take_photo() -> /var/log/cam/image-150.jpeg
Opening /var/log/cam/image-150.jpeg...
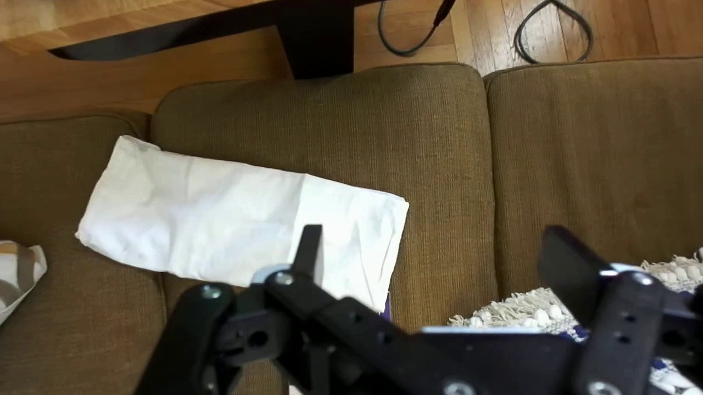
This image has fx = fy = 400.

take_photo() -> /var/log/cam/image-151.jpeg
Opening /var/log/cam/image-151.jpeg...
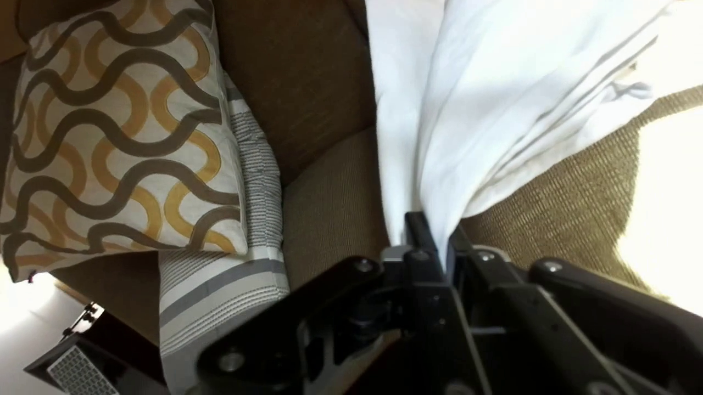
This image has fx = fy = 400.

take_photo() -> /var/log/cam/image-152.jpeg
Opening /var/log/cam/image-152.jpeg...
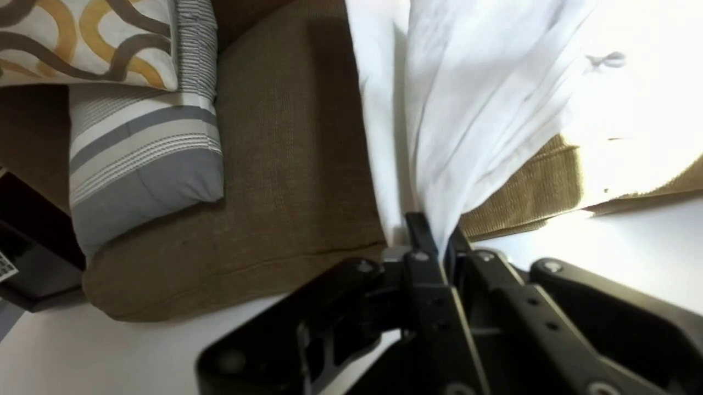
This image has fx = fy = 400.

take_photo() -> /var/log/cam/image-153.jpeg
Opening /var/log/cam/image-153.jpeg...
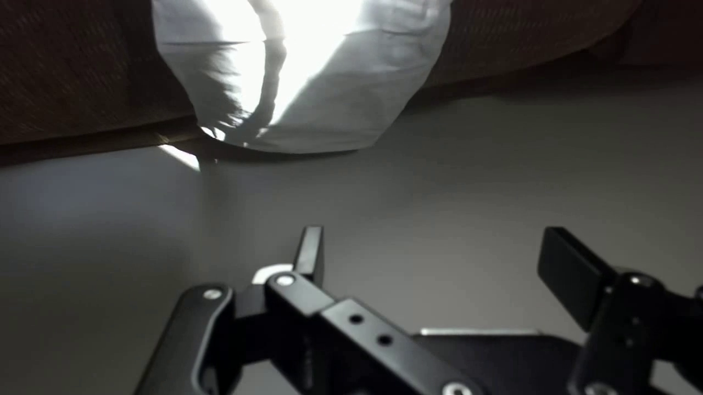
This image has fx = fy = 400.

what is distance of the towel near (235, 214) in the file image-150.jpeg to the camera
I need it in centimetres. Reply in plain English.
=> The camera sees the towel near (235, 214) in the file image-150.jpeg at a depth of 59.8 centimetres.
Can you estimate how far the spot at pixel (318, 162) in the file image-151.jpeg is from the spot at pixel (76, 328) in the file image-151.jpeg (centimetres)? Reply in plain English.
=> Measured point to point, the spot at pixel (76, 328) in the file image-151.jpeg and the spot at pixel (318, 162) in the file image-151.jpeg are 110.7 centimetres apart.
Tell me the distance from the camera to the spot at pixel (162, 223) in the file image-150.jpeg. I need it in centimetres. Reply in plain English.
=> Measured from the camera, the spot at pixel (162, 223) in the file image-150.jpeg is 60.7 centimetres away.
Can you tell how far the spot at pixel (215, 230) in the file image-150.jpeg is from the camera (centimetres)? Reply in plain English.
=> In camera coordinates, the spot at pixel (215, 230) in the file image-150.jpeg has a depth of 59.9 centimetres.
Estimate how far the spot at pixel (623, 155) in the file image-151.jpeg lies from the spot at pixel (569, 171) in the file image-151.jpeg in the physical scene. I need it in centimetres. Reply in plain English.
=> The Euclidean distance from the spot at pixel (569, 171) in the file image-151.jpeg to the spot at pixel (623, 155) in the file image-151.jpeg measures 4.8 centimetres.
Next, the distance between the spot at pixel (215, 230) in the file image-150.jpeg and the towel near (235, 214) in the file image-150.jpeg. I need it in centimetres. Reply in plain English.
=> Between the spot at pixel (215, 230) in the file image-150.jpeg and the towel near (235, 214) in the file image-150.jpeg, the distance is 3.9 centimetres.
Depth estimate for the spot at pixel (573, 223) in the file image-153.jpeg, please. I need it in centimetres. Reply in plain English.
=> Measured from the camera, the spot at pixel (573, 223) in the file image-153.jpeg is 36.5 centimetres away.
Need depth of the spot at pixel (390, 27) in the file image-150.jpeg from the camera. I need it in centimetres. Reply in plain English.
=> The spot at pixel (390, 27) in the file image-150.jpeg lies at roughly 115.1 centimetres from the camera.
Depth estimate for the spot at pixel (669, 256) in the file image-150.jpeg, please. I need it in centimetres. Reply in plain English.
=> From where the picture was taken, the spot at pixel (669, 256) in the file image-150.jpeg is about 61.3 centimetres away.
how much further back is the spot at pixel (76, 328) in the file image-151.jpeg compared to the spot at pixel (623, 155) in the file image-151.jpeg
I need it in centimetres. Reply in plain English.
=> The depth of the spot at pixel (76, 328) in the file image-151.jpeg minus the depth of the spot at pixel (623, 155) in the file image-151.jpeg comes out to 94.8 centimetres.
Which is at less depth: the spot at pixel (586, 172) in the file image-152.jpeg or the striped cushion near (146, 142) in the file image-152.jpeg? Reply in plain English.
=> Comparing how far the spot at pixel (586, 172) in the file image-152.jpeg and the striped cushion near (146, 142) in the file image-152.jpeg are from the camera, the nearer is the spot at pixel (586, 172) in the file image-152.jpeg.
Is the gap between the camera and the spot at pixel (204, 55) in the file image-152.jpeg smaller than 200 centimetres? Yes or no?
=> Yes.
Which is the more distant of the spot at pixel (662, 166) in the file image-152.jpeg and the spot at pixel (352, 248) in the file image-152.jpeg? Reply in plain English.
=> Of the spot at pixel (662, 166) in the file image-152.jpeg and the spot at pixel (352, 248) in the file image-152.jpeg, the more remote from the camera is the spot at pixel (352, 248) in the file image-152.jpeg.
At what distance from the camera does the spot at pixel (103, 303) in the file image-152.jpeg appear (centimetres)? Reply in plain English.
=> From the lens, the spot at pixel (103, 303) in the file image-152.jpeg is about 71.5 centimetres away.
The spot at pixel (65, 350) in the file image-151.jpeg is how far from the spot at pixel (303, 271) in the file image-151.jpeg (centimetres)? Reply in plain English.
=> The direct distance between the spot at pixel (303, 271) in the file image-151.jpeg and the spot at pixel (65, 350) in the file image-151.jpeg works out to 106.6 centimetres.
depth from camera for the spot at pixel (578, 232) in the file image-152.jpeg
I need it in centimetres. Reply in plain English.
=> In camera coordinates, the spot at pixel (578, 232) in the file image-152.jpeg has a depth of 56.7 centimetres.
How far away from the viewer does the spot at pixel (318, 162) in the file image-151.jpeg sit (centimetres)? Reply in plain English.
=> Seen from the camera, the spot at pixel (318, 162) in the file image-151.jpeg lies at a depth of 82.8 centimetres.
